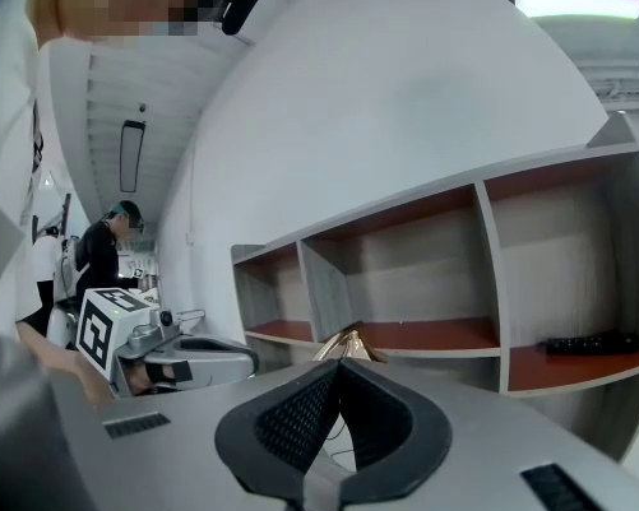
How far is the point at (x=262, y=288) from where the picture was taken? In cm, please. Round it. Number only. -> 67
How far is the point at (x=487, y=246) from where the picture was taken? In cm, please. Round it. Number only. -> 20
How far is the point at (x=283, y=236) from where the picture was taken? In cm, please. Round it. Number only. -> 65
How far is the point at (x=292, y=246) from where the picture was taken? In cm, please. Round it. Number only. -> 46
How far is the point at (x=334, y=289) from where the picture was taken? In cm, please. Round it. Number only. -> 45
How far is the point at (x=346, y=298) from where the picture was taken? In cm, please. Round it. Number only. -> 47
